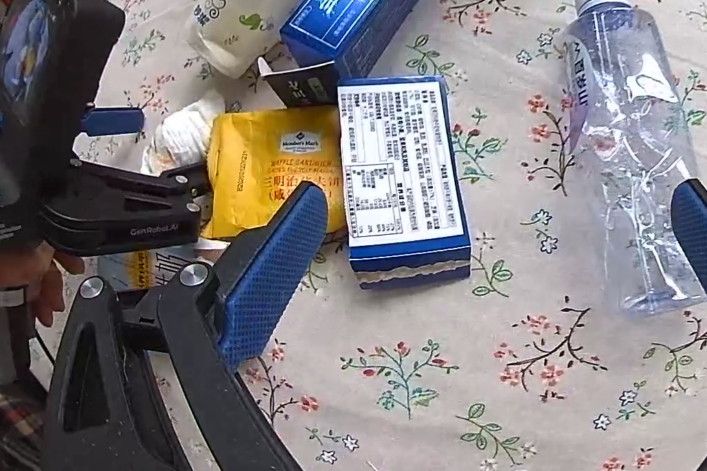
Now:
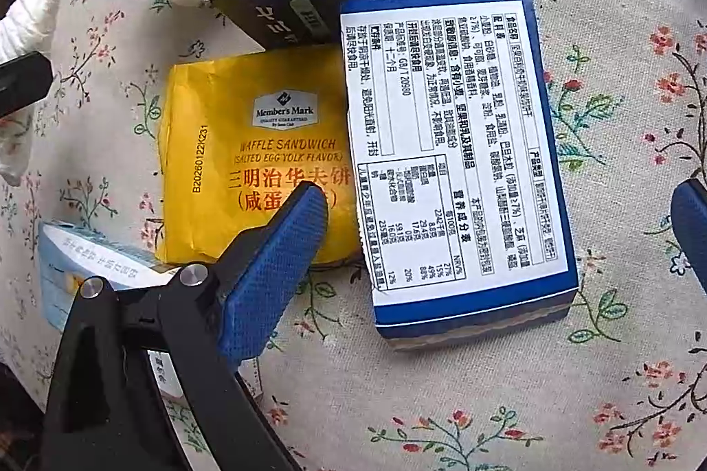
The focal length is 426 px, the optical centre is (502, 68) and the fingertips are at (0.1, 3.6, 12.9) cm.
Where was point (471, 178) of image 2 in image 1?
[407, 177]
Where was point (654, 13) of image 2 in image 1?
[532, 86]
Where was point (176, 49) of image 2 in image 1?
[220, 104]
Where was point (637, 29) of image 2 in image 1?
[519, 97]
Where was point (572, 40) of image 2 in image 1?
[476, 104]
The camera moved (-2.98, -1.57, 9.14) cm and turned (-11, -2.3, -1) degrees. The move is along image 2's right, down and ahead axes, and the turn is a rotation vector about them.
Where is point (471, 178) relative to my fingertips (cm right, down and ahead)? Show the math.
In image 1: (407, 177)
Lens distortion: small
With the camera's turn undone = (407, 177) rotated by (11, 2.3, 1) degrees = (426, 91)
Disparity in y = 91 − 178 = -87 px
Pixels from centre = 91 − 68 = 23 px
Depth = (focal length × move down − pixels from centre × move ahead) / disparity = (426 × (-1.57) − 23 × 9.14) / (-87) = (-668.82 − 210.22) / (-87) = -879.04 / (-87) = 10.1 cm
Right of the camera = (x − centre x) × depth / focal length = (471 − 502) × 10.1 / 426 = -0.7 cm
Down from the camera = (y − centre y) × depth / focal length = (178 − 68) × 10.1 / 426 = 2.6 cm
From the fingertips = (right, down, depth) − fingertips = (-0.7, 2.6, 10.1) − (0.1, 3.6, 12.9) = (-0.8, -1.0, -2.8) cm
If I closed now, would that point be between the fingertips? maybe
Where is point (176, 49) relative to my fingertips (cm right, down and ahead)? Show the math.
In image 1: (220, 104)
Lens distortion: too large to triangulate
Depth ≈ 15.0 cm
Right of the camera ≈ -14.7 cm
Down from the camera ≈ -0.9 cm
From the fingertips = (right, down, depth) − fingertips = (-14.7, -0.9, 15.0) − (0.1, 3.6, 12.9) = (-14.8, -4.5, 2.1) cm
If I closed now, would that point be between the fingertips? no
